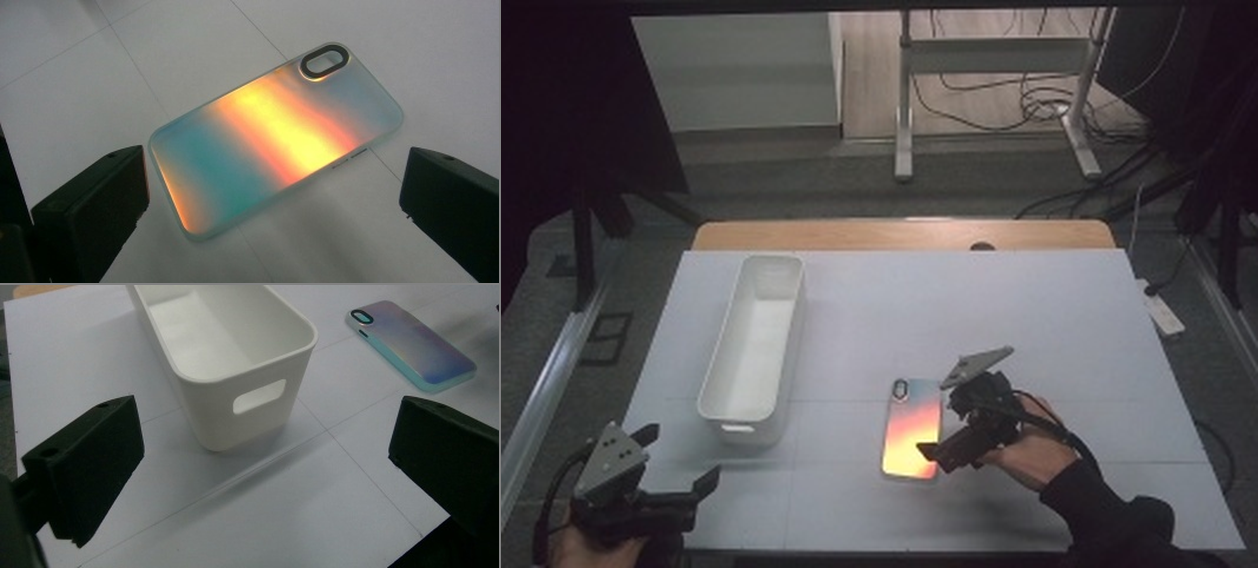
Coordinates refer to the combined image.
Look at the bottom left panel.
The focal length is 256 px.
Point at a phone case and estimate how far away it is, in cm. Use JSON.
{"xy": [412, 343], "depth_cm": 29.3}
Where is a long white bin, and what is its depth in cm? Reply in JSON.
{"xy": [224, 411], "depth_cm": 16.8}
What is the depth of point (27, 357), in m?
0.289
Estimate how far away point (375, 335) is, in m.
0.300
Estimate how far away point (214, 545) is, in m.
0.181
